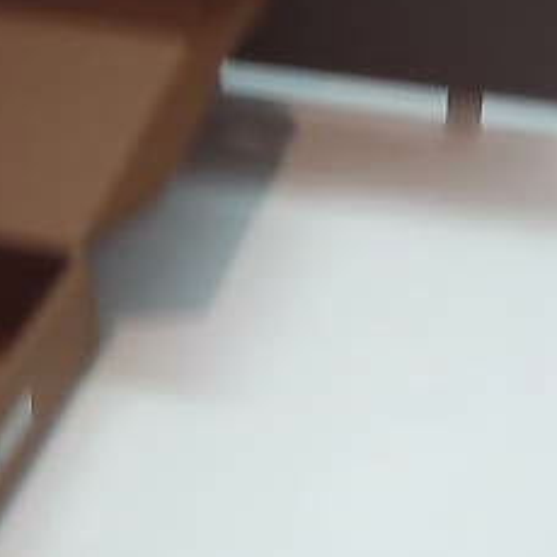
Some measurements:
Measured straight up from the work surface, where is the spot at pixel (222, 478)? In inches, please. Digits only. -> 0.0
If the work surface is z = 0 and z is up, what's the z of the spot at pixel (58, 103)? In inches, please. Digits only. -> 2.8
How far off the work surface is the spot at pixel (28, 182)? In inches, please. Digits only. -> 2.5
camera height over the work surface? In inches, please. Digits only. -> 14.9
